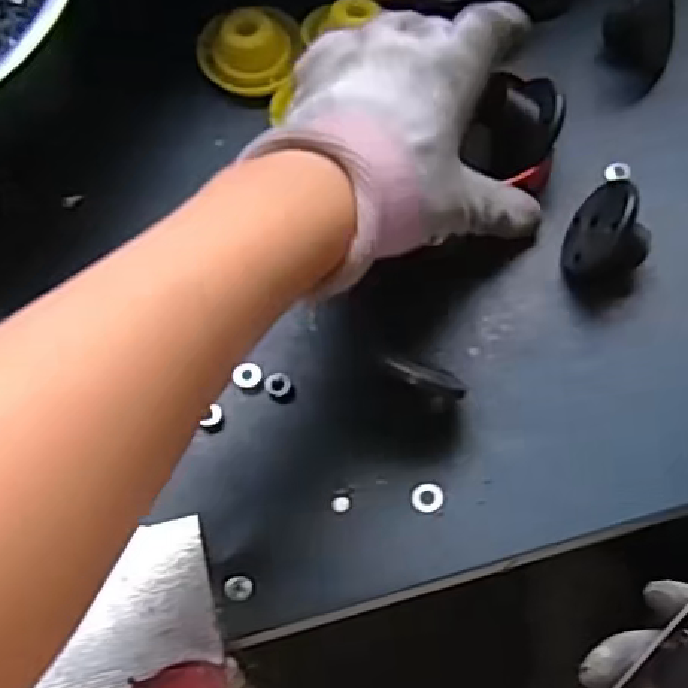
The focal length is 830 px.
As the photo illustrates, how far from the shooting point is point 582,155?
40.4 centimetres

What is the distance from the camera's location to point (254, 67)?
429mm

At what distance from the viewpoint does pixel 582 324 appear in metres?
0.362

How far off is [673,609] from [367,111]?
227 mm

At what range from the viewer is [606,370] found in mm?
352

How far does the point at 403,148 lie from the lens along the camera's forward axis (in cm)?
31.1

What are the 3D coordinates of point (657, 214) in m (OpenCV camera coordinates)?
(0.148, -0.060, 0.385)

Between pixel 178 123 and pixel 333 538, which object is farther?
pixel 178 123

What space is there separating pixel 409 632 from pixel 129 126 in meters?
0.532

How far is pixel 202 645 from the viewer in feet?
1.009

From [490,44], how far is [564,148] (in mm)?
79

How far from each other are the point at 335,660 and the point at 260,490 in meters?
0.488

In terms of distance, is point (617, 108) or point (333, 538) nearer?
point (333, 538)

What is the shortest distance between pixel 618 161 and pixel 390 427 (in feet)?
0.569

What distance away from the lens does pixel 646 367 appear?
350mm

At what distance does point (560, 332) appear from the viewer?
361mm

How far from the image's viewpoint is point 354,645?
76.8 cm

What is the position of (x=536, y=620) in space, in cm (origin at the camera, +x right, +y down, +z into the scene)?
(18.6, 26.5, 75.2)

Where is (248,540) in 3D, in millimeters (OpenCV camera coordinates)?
(-37, 80, 331)

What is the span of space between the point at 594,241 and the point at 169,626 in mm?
233
